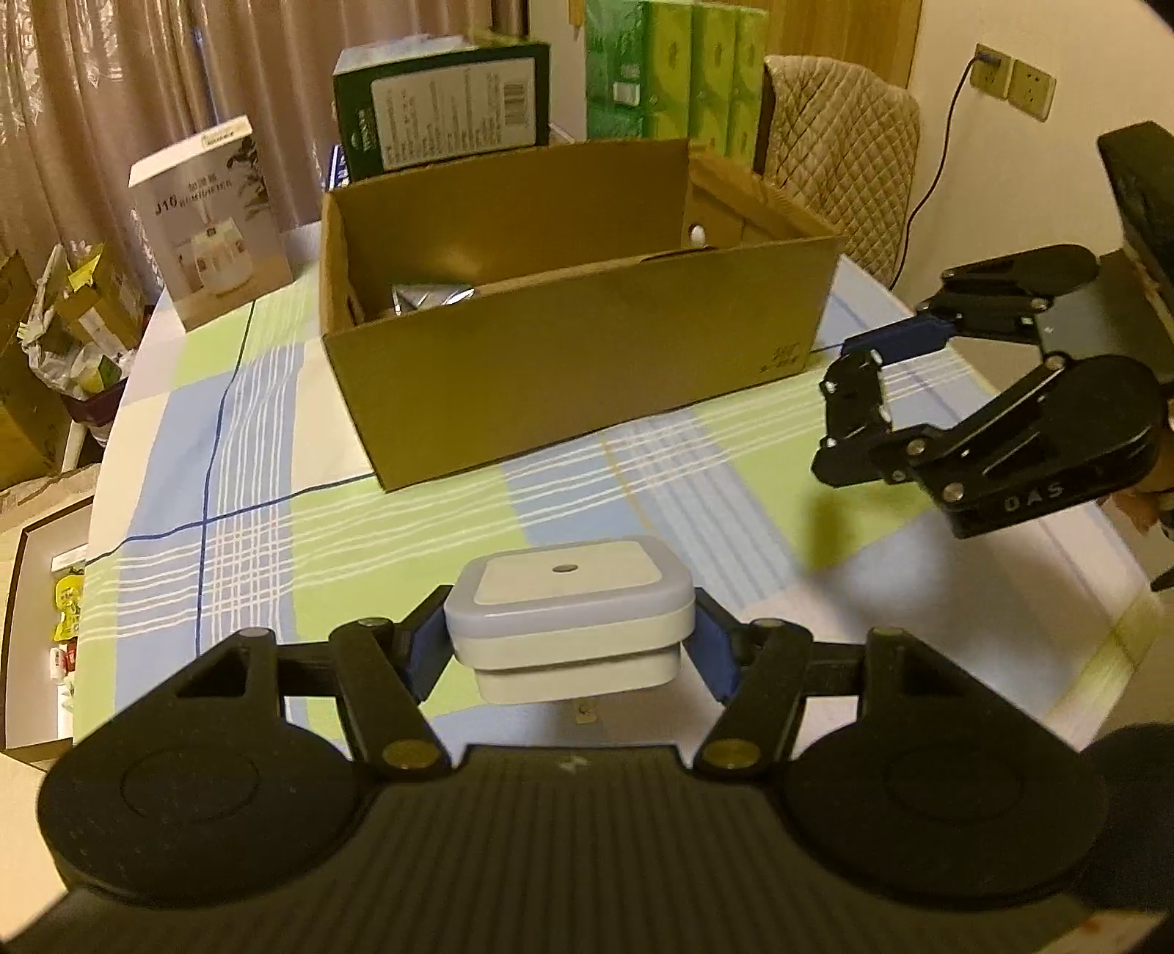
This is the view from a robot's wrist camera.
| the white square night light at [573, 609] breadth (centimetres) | 5.6 |
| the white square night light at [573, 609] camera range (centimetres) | 11.7 |
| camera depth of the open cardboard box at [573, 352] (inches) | 12.1 |
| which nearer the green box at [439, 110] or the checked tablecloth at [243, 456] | checked tablecloth |
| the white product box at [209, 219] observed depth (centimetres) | 40.1 |
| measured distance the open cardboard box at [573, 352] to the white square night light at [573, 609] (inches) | 8.4 |
